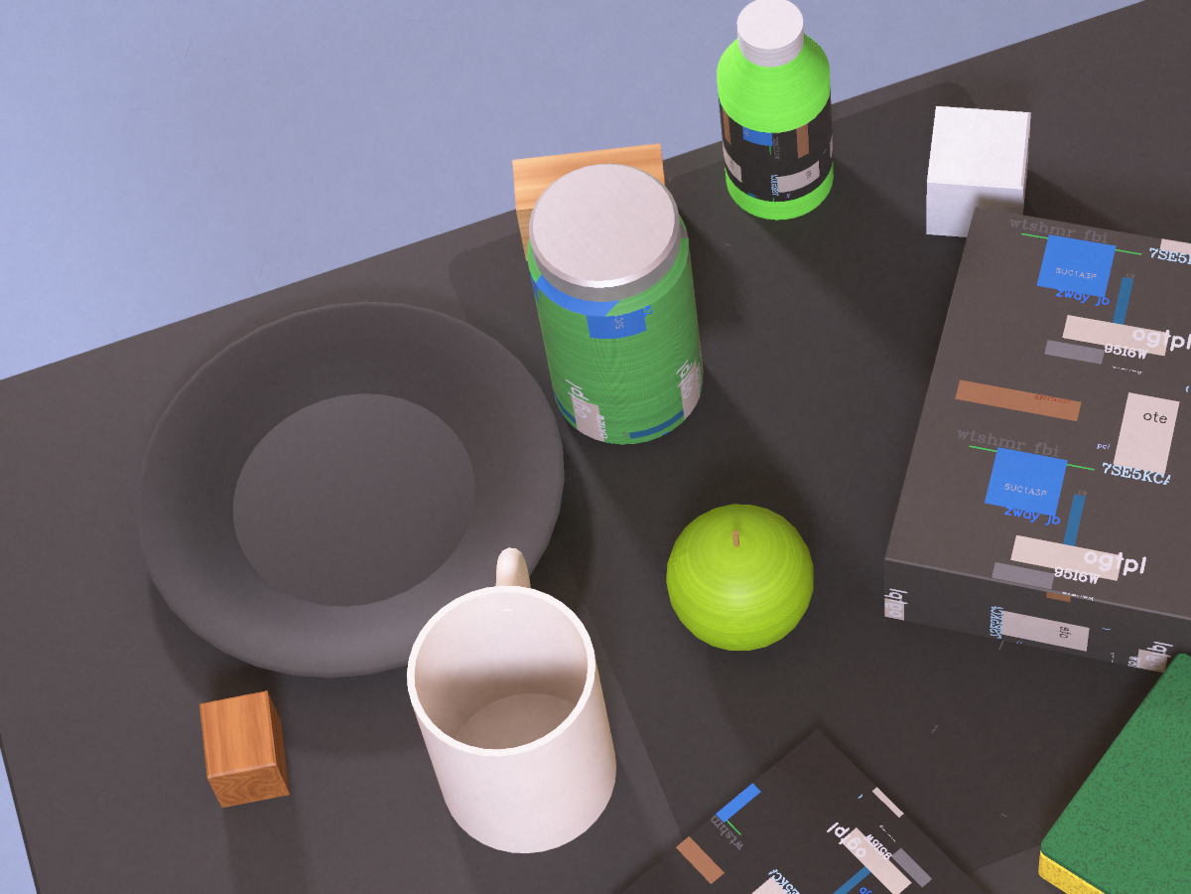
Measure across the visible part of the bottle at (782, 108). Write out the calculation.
Physical size ≈ 5.2 cm
Endpoints: (720, 111), (831, 107)
Size in the image = sqrt((831 - 720)^2 + (111 - 107)^2) = 111 px
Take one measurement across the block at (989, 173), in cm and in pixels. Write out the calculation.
Physical size ≈ 4.6 cm
Endpoints: (928, 170), (1026, 176)
Size in the image = sqrt((1026 - 928)^2 + (176 - 170)^2) = 98 px
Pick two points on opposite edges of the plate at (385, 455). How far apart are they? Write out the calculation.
Physical size ≈ 19.8 cm
Endpoints: (172, 610), (518, 360)
Size in the image = sqrt((518 - 172)^2 + (610 - 360)^2) = 427 px
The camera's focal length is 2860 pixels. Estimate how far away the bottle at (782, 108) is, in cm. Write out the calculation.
Depth = focal length * physical size / size in the image = 2860 * 5.2 / 111 = 134.0 cm
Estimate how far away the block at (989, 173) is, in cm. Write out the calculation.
Depth = focal length * physical size / size in the image = 2860 * 4.6 / 98 = 134.2 cm
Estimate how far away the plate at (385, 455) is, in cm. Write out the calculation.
Depth = focal length * physical size / size in the image = 2860 * 19.8 / 427 = 132.6 cm
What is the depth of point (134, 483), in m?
1.344
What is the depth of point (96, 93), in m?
2.569
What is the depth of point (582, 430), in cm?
132.6
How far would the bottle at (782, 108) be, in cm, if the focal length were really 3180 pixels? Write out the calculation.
Depth = focal length * physical size / size in the image = 3180 * 5.2 / 111 = 149.0 cm
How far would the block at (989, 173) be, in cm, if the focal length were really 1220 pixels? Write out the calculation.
Depth = focal length * physical size / size in the image = 1220 * 4.6 / 98 = 57.3 cm
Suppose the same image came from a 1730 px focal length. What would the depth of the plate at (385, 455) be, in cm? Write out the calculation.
Depth = focal length * physical size / size in the image = 1730 * 19.8 / 427 = 80.2 cm
